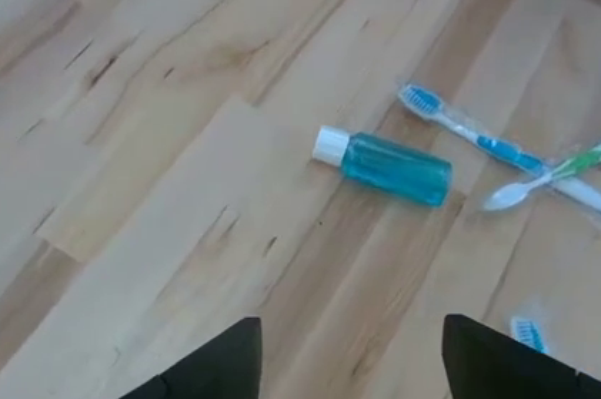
Need to know: does aligning with the blue translucent bottle require a leftward move of the jaws? Nope
Forward distance along the tool axis, fingertips to the white cap at (333, 138) (inches)? 8.1
Guess how far the blue translucent bottle is from the lens. Measure in inches. 11.7
In the wrist camera, up or down from the end effector centerline, how far is the blue translucent bottle (inches)? up by 0.3
